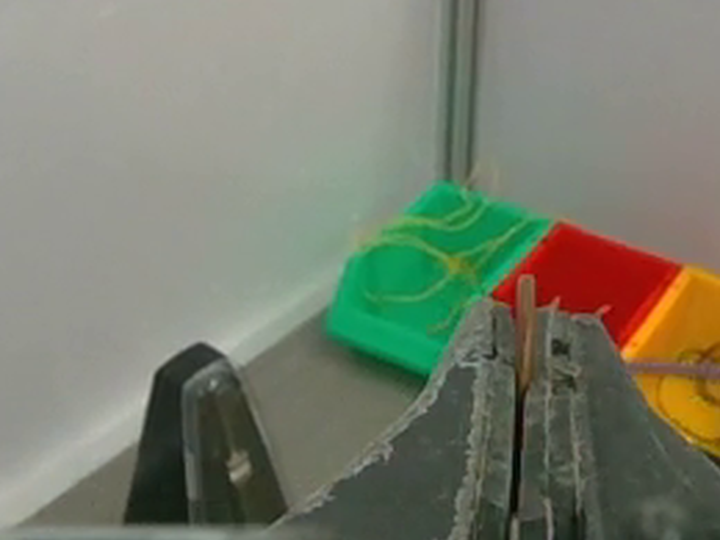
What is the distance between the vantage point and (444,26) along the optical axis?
3.633 feet

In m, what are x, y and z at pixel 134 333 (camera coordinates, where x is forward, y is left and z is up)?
(0.957, 0.167, -0.047)

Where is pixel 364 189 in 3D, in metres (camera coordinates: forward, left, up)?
(1.110, -0.007, 0.074)

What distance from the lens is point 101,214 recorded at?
2.892 ft

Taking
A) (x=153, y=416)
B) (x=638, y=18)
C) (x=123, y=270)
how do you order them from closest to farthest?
1. (x=153, y=416)
2. (x=123, y=270)
3. (x=638, y=18)

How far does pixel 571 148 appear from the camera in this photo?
110.5cm

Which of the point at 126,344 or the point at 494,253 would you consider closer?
the point at 126,344

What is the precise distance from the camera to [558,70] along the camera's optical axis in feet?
3.518

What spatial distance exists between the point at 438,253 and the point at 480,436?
0.939 metres

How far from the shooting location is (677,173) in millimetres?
1037

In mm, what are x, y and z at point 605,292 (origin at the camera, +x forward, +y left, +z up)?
(984, -205, -19)

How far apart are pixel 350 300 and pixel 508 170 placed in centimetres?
25.7

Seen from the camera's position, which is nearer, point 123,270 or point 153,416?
point 153,416

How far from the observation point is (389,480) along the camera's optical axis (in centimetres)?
9.1

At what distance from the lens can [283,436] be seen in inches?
37.49

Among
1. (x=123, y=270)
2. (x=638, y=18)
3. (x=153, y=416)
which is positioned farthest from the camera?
(x=638, y=18)

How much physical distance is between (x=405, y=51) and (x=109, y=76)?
0.325 meters

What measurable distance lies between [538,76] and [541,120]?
4.5cm

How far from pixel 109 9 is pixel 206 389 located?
0.892ft

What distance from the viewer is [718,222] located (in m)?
1.030

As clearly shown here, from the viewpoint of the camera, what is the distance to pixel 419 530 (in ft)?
0.261

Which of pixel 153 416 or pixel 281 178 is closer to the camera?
pixel 153 416

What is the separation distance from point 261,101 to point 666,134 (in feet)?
1.145
